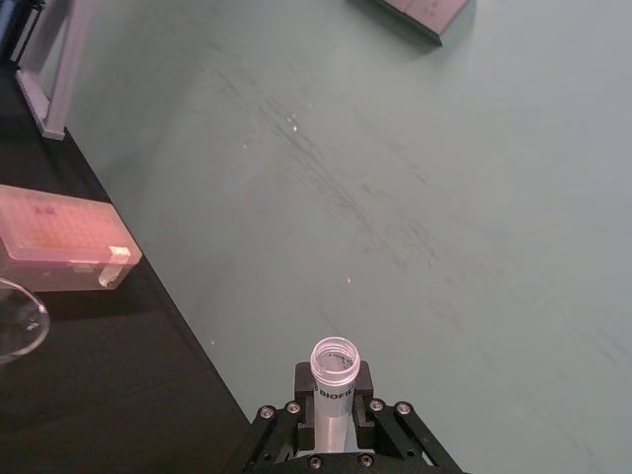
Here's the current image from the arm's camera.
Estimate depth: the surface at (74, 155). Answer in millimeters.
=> about 552 millimeters
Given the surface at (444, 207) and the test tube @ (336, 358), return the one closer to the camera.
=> the test tube @ (336, 358)
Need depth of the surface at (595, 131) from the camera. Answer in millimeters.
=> about 571 millimeters
